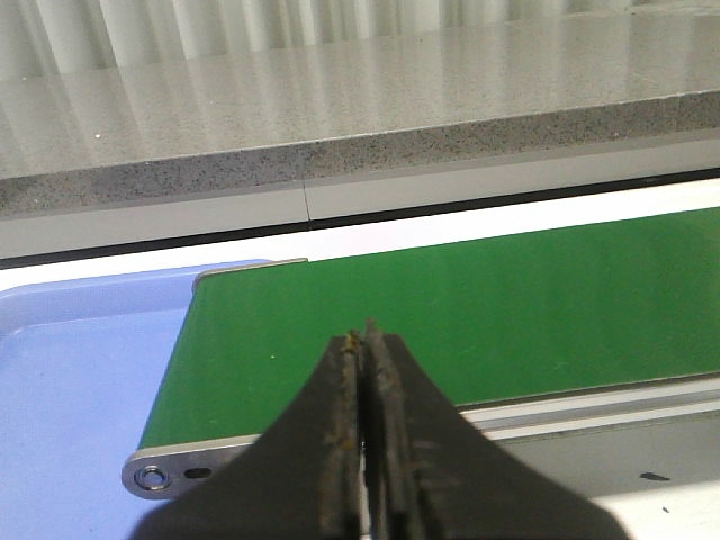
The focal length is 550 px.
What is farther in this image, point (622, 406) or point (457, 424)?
point (622, 406)

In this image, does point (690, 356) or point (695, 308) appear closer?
point (690, 356)

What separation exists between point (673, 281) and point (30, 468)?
0.39m

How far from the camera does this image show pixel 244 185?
54.3cm

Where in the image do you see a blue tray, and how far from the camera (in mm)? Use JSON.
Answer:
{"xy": [68, 384], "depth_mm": 392}

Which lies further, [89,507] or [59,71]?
[59,71]

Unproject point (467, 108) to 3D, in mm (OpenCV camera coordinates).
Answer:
(108, -139, 563)

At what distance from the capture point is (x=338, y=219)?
576 millimetres

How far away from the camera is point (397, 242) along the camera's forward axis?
52.3 centimetres

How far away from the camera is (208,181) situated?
1.766 feet

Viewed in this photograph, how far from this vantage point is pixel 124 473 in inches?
9.67

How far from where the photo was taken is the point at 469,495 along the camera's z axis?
2.48 inches

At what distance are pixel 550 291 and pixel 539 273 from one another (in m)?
0.02

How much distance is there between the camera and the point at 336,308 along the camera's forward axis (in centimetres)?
32.4

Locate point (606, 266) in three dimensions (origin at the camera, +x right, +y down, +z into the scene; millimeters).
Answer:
(147, 13, 331)

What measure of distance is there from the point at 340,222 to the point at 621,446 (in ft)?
1.20

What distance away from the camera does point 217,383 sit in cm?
28.0

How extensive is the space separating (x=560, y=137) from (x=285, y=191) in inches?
10.98
